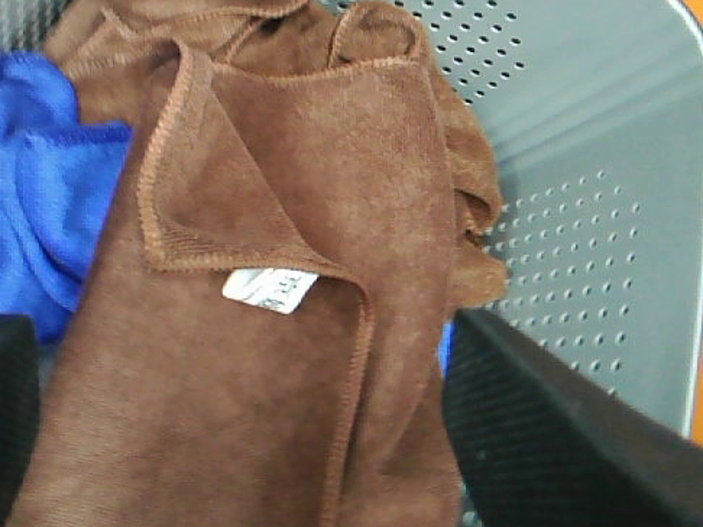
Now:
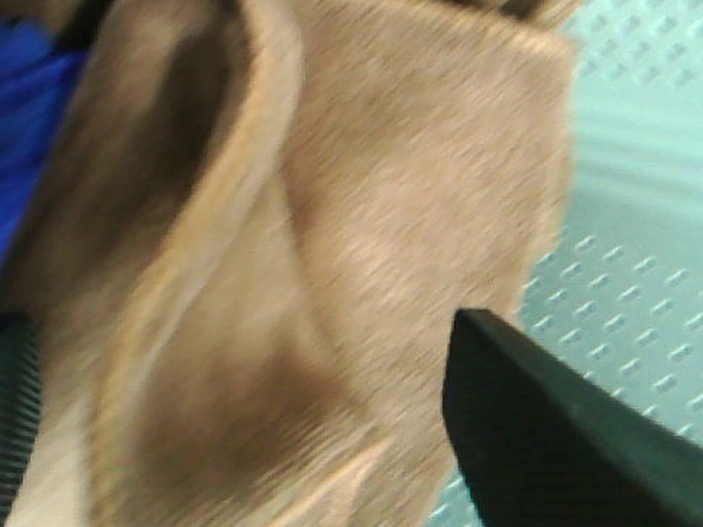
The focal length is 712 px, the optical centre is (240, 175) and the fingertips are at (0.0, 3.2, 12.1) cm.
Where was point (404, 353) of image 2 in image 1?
[387, 267]
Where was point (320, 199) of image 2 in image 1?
[306, 188]
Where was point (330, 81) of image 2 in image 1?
[290, 127]
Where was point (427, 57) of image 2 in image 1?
[338, 95]
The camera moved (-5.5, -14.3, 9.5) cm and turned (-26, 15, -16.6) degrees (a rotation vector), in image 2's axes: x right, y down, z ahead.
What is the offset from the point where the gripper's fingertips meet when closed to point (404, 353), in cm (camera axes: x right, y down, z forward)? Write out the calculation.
In image 1: (387, 267)
Lens distortion: small
With the camera's turn undone = (387, 267) rotated by (26, -15, 16.6) degrees = (215, -49)
Parallax in y = -49 - 353 = -402 px
Pixels from centre = -49 - 175 = -224 px
Depth = (focal length × move down - pixels from centre × move ahead) / parallax = (712 × (-14.3) - (-224) × 9.5) / (-402) = (-10181.6 - (-2128)) / (-402) = -8053.6 / (-402) = 20.0 cm
Right of the camera = (x - centre x) × depth / focal length = (404 - 240) × 20.0 / 712 = 4.6 cm
Down from the camera = (y - centre y) × depth / focal length = (353 - 175) × 20.0 / 712 = 5.0 cm
From the fingertips = (right, down, depth) - fingertips = (4.6, 5.0, 20.0) - (0.0, 3.2, 12.1) = (4.6, 1.8, 7.9) cm
Would closing now pinch that exact spot? no
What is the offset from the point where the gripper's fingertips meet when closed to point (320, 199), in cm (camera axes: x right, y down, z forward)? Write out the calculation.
In image 1: (306, 188)
Lens distortion: small
With the camera's turn undone = (306, 188) rotated by (26, -15, 16.6) degrees = (159, -163)
Parallax in y = -163 - 199 = -362 px
Pixels from centre = -163 - 175 = -338 px
Depth = (focal length × move down - pixels from centre × move ahead) / parallax = (712 × (-14.3) - (-338) × 9.5) / (-362) = (-10181.6 - (-3211)) / (-362) = -6970.6 / (-362) = 19.3 cm
Right of the camera = (x - centre x) × depth / focal length = (320 - 240) × 19.3 / 712 = 2.2 cm
Down from the camera = (y - centre y) × depth / focal length = (199 - 175) × 19.3 / 712 = 0.7 cm
From the fingertips = (right, down, depth) - fingertips = (2.2, 0.7, 19.3) - (0.0, 3.2, 12.1) = (2.2, -2.5, 7.2) cm
Would closing now pinch that exact spot? no
